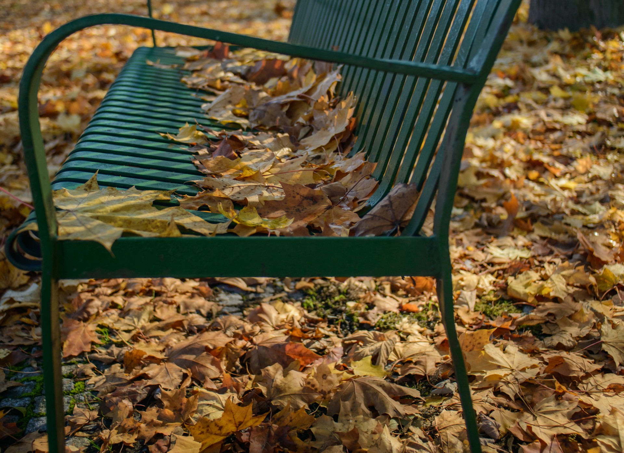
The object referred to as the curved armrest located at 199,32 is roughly 52.7cm long.
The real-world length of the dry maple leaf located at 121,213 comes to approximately 25.4cm.
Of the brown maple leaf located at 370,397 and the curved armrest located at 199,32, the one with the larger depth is the brown maple leaf.
